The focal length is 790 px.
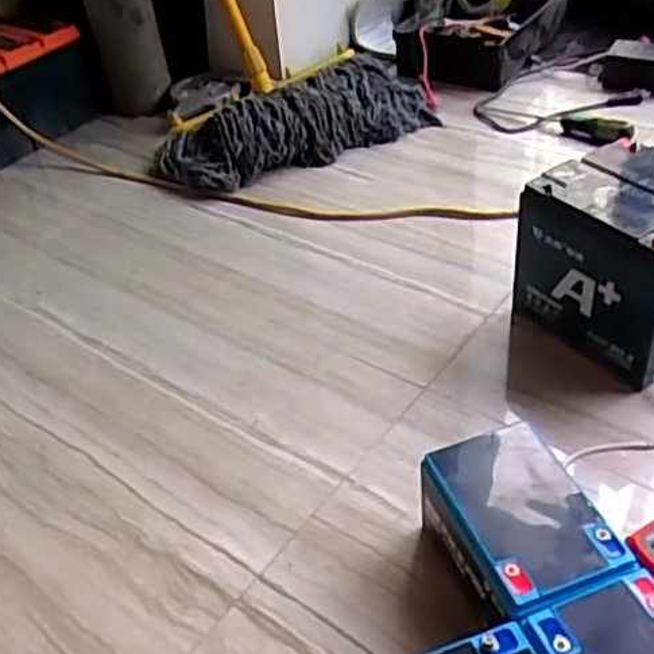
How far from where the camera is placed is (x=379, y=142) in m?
1.211

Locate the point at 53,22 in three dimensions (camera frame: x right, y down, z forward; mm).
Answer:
(-467, -520, 1327)

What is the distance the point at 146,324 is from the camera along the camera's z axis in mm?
967

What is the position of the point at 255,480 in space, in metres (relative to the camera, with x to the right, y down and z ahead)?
(-0.069, 0.148, 0.770)

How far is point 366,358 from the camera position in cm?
88.4

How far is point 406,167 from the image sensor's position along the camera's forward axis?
1.153 m

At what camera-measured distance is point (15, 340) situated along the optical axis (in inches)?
37.80

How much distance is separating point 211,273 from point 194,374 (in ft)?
0.634

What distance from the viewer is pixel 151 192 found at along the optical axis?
1.191 m

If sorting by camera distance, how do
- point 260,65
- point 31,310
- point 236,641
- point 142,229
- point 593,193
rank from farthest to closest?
point 260,65 → point 142,229 → point 31,310 → point 593,193 → point 236,641

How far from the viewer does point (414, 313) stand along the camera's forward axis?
92.5 cm

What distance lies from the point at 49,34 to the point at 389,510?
1021 millimetres

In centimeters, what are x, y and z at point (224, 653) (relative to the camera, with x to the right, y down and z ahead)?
(-8.2, 26.0, 64.0)

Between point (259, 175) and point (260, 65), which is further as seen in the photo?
point (260, 65)

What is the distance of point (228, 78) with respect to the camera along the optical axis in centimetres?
141.2

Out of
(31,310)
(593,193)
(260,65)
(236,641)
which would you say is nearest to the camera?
(236,641)

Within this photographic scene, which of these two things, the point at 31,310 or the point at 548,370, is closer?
the point at 548,370

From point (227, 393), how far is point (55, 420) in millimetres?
188

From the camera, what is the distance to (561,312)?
2.741ft

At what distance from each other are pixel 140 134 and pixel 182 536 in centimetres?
84.0

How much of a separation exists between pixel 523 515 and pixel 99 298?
0.628 meters

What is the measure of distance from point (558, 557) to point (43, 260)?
2.624 feet
